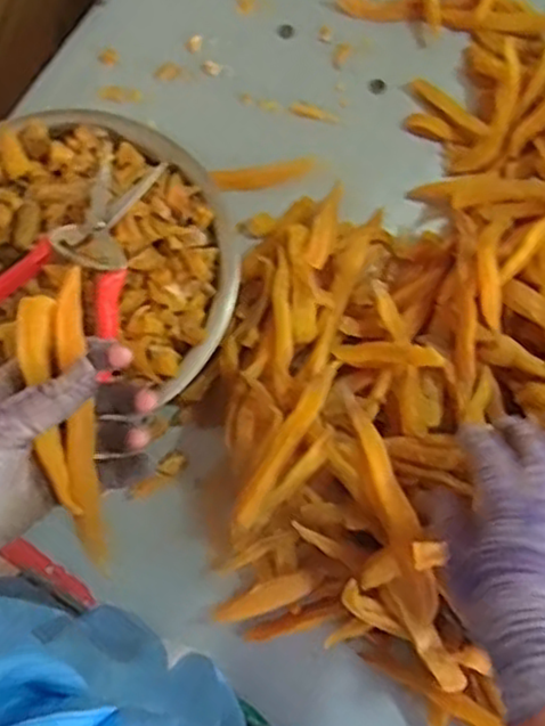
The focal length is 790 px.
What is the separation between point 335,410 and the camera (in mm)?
615

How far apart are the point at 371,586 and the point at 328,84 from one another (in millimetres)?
443

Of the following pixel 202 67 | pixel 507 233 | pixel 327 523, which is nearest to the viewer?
pixel 327 523

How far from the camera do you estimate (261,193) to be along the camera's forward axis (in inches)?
27.24

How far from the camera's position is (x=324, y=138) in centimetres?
70.5

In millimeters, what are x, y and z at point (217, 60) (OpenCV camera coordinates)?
(-51, -281, 716)

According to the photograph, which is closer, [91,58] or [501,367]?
[501,367]

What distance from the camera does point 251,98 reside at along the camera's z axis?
27.94 inches

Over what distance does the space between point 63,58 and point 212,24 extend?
142 millimetres

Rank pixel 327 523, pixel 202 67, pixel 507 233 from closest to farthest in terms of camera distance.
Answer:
pixel 327 523, pixel 507 233, pixel 202 67

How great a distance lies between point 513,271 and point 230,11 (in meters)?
0.362

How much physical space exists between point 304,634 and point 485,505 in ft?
0.753

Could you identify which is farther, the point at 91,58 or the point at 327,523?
the point at 91,58

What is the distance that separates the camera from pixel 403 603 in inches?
22.99

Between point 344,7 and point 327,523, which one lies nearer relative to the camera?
point 327,523

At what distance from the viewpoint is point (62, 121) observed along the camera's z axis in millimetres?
640

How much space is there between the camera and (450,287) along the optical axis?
64.1cm

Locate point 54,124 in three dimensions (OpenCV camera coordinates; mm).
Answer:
(-180, -197, 639)

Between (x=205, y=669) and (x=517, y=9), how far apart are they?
1.999ft

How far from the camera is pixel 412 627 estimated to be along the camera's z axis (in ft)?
1.927

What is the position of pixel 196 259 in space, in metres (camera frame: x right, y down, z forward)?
(-0.059, -0.081, 0.611)

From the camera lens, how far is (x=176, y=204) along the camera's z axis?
0.623 metres

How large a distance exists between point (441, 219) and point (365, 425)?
8.92 inches
